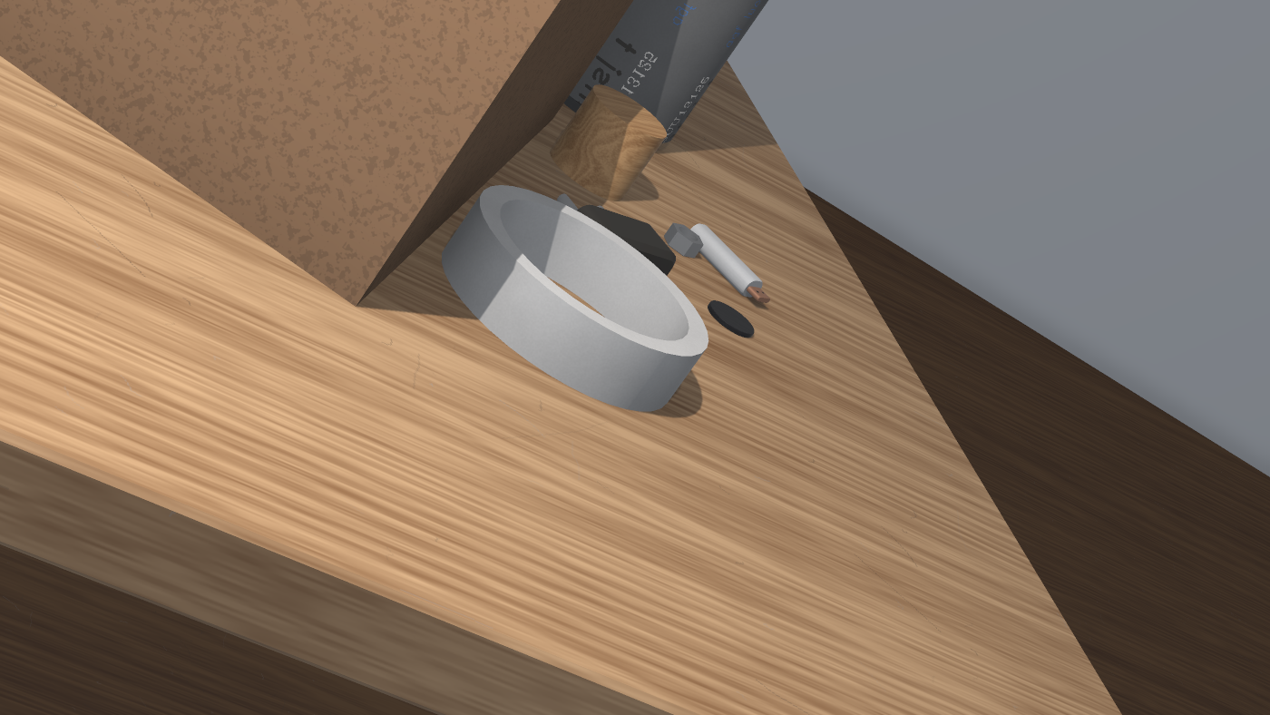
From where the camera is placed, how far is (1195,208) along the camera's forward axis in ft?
13.68

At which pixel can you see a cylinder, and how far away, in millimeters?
[608,142], 1134 millimeters

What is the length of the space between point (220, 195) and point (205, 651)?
1261 mm

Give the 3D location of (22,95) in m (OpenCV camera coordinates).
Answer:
(-0.186, -0.079, 0.890)

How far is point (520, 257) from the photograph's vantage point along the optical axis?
0.96m

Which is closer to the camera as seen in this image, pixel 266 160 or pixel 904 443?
pixel 266 160

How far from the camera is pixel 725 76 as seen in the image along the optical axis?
1414 millimetres

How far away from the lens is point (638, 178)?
1.19 metres

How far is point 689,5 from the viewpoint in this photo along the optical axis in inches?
46.96

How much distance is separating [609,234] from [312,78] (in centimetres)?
17.1

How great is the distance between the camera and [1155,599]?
3.54m

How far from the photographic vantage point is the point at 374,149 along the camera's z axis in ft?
2.93

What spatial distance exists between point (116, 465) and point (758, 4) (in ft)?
1.77

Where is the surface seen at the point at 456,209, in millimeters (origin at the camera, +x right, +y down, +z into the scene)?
(-62, -52, 1029)

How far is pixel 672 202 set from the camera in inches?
46.98

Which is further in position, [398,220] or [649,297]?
[649,297]

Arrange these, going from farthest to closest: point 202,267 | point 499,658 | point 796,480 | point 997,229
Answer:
point 997,229 → point 796,480 → point 202,267 → point 499,658

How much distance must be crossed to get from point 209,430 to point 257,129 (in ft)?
0.49
